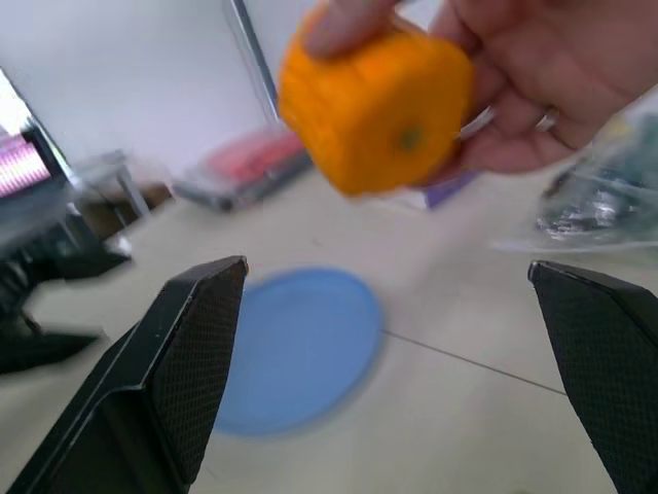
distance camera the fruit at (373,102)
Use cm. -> 12.5 cm
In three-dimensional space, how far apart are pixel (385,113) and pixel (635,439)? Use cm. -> 10.2 cm
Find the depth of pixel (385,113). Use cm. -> 12.9 cm
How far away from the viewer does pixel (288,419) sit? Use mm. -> 316 mm
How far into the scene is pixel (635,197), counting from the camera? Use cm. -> 35.8 cm
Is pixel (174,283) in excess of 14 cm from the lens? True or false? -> false
